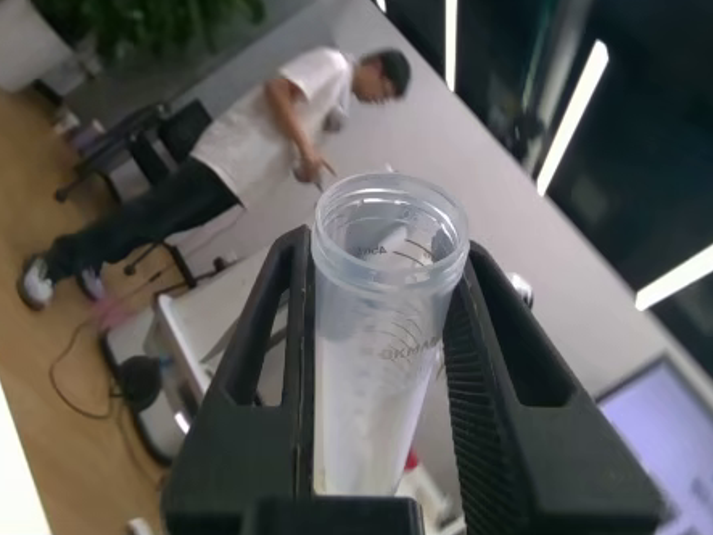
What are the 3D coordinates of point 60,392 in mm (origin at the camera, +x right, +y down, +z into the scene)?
(-910, 383, 1557)

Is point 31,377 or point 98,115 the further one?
point 98,115

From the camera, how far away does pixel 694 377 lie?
247.3cm

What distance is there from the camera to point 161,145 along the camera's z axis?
2.969 metres

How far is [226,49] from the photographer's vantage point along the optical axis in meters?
3.128

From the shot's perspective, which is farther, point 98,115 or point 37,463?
point 98,115

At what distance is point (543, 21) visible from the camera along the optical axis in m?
3.886

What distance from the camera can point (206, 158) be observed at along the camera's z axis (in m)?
1.875

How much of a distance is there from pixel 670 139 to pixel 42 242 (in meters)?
3.774

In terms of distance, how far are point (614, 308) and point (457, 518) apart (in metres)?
1.714

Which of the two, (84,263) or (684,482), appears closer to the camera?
(84,263)

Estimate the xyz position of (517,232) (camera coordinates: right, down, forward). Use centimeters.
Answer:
(93.8, -20.2, 309.4)

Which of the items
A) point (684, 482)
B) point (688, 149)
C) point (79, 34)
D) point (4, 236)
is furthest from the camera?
point (688, 149)

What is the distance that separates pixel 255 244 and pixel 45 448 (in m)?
2.219

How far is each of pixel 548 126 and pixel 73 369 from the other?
157.34 inches

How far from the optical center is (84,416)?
1588 mm

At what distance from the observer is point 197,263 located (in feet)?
11.512

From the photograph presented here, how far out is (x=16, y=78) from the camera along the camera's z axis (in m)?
2.587

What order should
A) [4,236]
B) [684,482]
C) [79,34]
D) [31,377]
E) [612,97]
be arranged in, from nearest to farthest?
[31,377] → [4,236] → [684,482] → [79,34] → [612,97]

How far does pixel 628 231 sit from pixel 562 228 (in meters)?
1.601

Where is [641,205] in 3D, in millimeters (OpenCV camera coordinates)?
(2171, -473, 4059)

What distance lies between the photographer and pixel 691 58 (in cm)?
317.0

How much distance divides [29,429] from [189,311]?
0.726m
